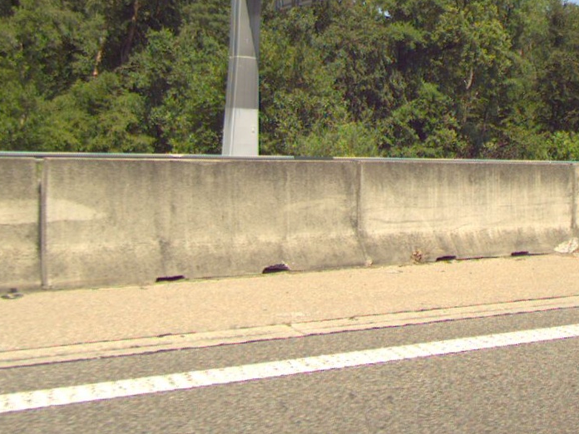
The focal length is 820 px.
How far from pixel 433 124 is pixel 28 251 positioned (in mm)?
67563

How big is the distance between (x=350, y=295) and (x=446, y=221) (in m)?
2.99

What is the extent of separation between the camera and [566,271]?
898 centimetres

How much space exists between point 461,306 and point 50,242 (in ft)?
12.4

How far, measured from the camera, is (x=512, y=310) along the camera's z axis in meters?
7.07

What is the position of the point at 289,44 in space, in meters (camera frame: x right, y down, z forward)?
(0.01, -7.80, 38.02)

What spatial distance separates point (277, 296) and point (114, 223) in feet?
5.88

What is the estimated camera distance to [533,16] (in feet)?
253

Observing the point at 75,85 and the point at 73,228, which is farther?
the point at 75,85

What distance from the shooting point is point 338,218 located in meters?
9.34

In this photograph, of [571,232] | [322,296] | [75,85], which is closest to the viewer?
[322,296]

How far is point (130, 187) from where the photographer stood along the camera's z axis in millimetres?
8064

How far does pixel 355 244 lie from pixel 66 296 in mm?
3361

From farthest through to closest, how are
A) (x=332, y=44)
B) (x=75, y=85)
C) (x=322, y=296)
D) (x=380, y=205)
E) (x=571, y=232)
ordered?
(x=332, y=44), (x=75, y=85), (x=571, y=232), (x=380, y=205), (x=322, y=296)

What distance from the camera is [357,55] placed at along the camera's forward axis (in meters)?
70.8

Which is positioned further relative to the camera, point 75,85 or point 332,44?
point 332,44

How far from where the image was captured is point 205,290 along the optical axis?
24.5ft

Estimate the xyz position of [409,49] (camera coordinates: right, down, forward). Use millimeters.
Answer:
(11219, -15027, 74925)

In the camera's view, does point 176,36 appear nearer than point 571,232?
No

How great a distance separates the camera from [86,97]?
58.0 meters

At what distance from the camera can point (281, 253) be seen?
8.79 metres

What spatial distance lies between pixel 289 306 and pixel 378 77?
67665mm

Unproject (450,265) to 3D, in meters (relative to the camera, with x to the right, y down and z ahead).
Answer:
(1.77, 0.51, 8.97)
